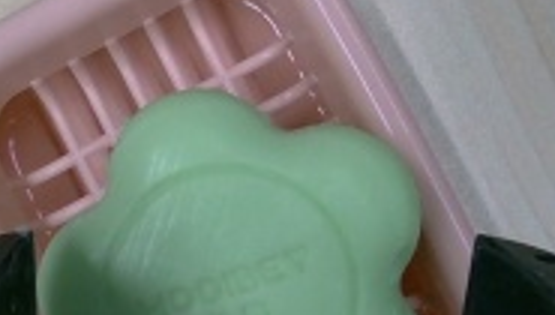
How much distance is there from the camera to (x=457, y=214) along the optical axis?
12.3 centimetres

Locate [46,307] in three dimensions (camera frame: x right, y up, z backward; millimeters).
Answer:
(-32, -21, -86)

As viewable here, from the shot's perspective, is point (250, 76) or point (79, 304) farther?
point (250, 76)

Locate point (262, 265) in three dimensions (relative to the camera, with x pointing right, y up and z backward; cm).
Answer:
(-0.2, -1.6, -9.8)

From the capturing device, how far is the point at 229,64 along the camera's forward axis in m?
0.141

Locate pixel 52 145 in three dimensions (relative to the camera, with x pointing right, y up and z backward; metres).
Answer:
(-0.048, 0.003, -0.134)

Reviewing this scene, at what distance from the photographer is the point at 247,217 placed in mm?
98

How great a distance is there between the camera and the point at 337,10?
12.4 cm

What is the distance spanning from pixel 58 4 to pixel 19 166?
0.033 meters

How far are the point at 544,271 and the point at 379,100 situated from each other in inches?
1.85

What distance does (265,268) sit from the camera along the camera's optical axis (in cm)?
9.8

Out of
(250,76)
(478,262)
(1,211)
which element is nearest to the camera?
(478,262)

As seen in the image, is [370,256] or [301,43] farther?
[301,43]

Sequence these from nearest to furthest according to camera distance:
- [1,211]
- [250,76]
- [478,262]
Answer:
[478,262], [1,211], [250,76]

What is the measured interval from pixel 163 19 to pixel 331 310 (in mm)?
73

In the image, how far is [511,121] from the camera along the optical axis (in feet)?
0.513

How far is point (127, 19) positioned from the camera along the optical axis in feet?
0.416

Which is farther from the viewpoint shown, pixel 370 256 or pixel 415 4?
pixel 415 4

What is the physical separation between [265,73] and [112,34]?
1.32 inches

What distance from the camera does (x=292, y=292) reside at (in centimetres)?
9.8

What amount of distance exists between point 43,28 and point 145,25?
22 mm

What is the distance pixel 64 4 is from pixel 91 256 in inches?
2.00

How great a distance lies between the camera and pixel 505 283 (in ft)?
0.295
